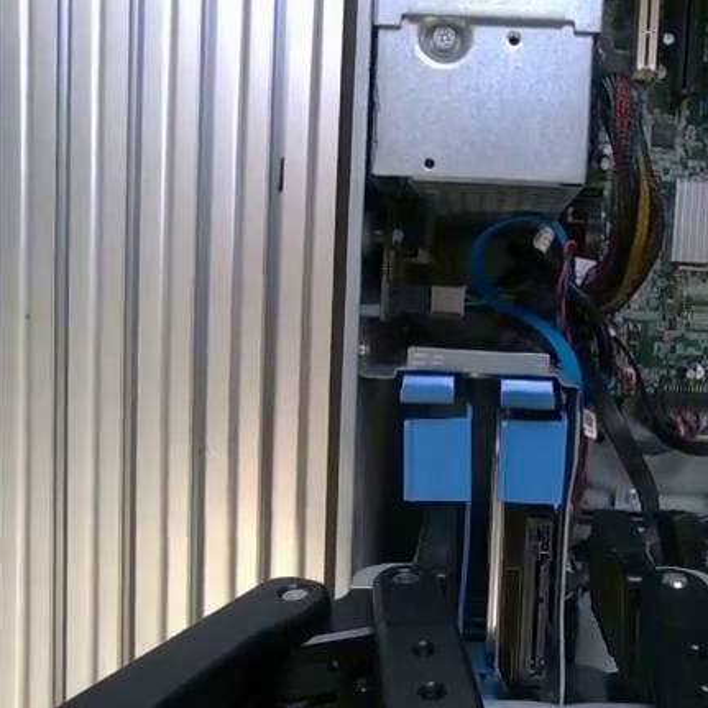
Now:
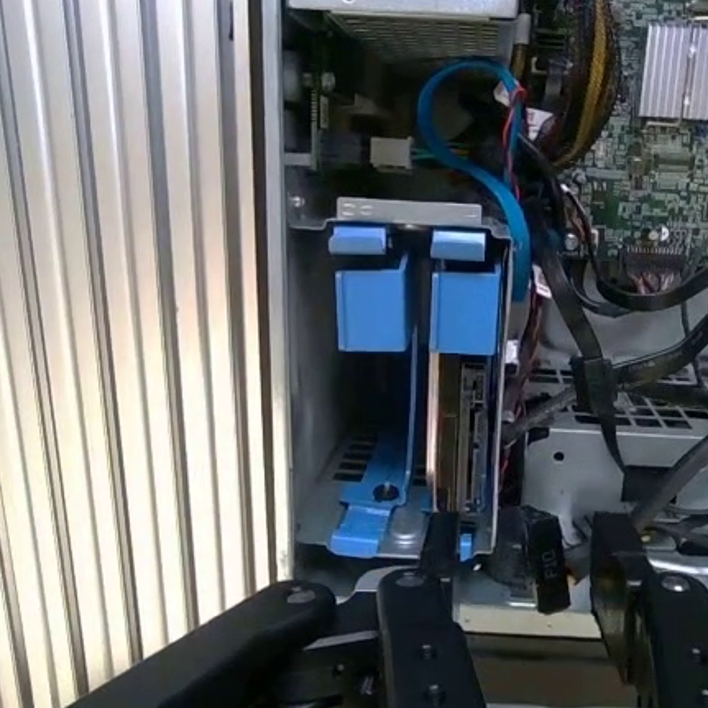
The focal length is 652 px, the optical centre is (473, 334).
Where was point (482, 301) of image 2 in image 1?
[550, 449]
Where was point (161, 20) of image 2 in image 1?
[216, 175]
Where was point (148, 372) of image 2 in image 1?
[172, 514]
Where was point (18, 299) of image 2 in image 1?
[47, 439]
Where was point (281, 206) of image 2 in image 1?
[356, 355]
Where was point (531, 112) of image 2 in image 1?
[576, 260]
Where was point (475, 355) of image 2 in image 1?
[541, 504]
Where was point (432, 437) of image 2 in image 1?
[495, 592]
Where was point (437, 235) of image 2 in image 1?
[506, 384]
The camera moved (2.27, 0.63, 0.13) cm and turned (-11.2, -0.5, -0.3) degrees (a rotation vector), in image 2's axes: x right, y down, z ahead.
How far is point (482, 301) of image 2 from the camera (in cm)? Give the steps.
Match in image 1: (550, 449)
Lens distortion: small
With the camera's turn undone = (550, 449) rotated by (11.2, 0.5, 0.3) degrees = (554, 321)
Disparity in x = 554 - 482 = 72 px
Pixels from centre = 554 - 473 = 81 px
Depth = (focal length * move right - pixels from centre * move ahead) / disparity = (652 * 2.27 - 81 * 0.13) / 72 = (1480.04 - 10.53) / 72 = 1469.51 / 72 = 20.4 cm
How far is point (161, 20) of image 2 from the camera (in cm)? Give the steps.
Match in image 1: (216, 175)
Lens distortion: small
With the camera's turn undone = (216, 175) rotated by (11.2, 0.5, 0.3) degrees = (206, 31)
Disparity in x = 206 - 161 = 45 px
Pixels from centre = 206 - 473 = -267 px
Depth = (focal length * move right - pixels from centre * move ahead) / disparity = (652 * 2.27 - (-267) * 0.13) / 45 = (1480.04 - (-34.71)) / 45 = 1514.75 / 45 = 33.7 cm
